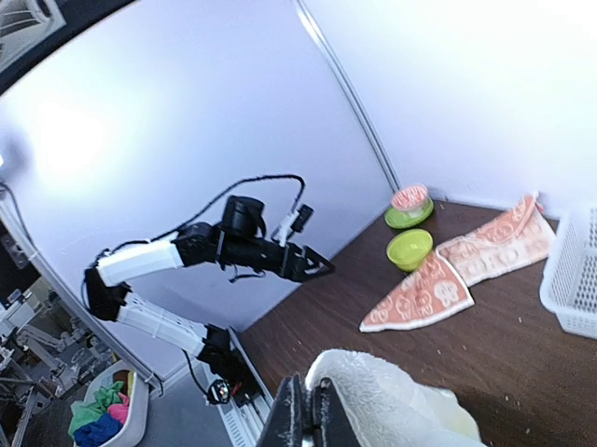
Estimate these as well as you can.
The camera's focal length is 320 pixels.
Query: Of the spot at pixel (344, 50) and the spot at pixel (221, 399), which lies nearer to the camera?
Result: The spot at pixel (221, 399)
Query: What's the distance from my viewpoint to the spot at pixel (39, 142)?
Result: About 574mm
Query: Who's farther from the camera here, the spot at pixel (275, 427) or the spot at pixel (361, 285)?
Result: The spot at pixel (361, 285)
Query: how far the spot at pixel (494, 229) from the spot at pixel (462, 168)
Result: About 209mm
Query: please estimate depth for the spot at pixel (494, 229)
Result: About 650mm
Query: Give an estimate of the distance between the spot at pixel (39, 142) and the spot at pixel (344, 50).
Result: About 885mm
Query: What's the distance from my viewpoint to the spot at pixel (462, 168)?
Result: About 778mm
